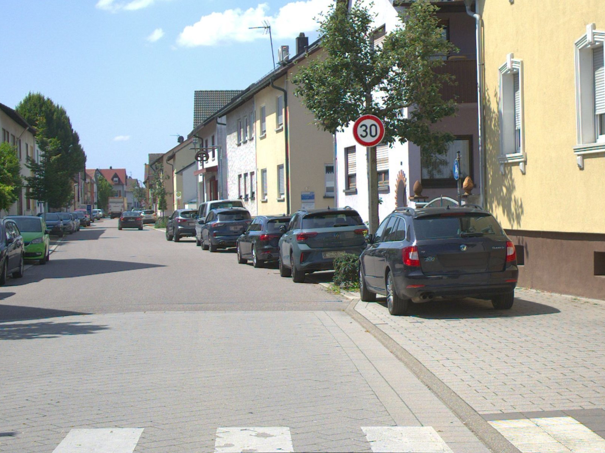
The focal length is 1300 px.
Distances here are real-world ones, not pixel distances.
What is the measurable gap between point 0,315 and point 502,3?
1052 centimetres

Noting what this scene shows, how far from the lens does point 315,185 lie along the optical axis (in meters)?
49.0

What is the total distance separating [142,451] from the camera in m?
8.40

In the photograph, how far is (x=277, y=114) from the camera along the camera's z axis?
180 feet

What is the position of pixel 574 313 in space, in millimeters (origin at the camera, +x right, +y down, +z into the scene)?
(3710, 1177, 17616)

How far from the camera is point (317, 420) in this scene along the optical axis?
9.63m

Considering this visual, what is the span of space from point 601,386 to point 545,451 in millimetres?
2776

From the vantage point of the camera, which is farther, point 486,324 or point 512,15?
point 512,15

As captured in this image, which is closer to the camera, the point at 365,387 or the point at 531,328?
the point at 365,387

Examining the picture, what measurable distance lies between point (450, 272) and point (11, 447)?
9.54 m

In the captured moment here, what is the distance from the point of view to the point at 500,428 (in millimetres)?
9001

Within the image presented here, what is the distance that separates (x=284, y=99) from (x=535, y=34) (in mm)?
31510

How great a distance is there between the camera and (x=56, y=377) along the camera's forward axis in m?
12.2

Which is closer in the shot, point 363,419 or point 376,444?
point 376,444

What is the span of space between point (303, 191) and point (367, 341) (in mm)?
33622

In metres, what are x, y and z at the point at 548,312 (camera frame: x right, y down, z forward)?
(3.42, 1.19, 17.98)

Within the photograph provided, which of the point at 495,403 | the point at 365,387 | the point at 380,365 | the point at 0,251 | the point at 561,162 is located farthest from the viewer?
the point at 0,251

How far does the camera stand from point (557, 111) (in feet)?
68.9

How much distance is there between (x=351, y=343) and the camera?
600 inches

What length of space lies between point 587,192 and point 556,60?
2.46 m

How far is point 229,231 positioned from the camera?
4837 cm

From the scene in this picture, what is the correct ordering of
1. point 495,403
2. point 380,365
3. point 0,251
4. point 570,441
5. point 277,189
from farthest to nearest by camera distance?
point 277,189 > point 0,251 > point 380,365 > point 495,403 > point 570,441

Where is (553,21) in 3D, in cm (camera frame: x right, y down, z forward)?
(408, -332, 2099)
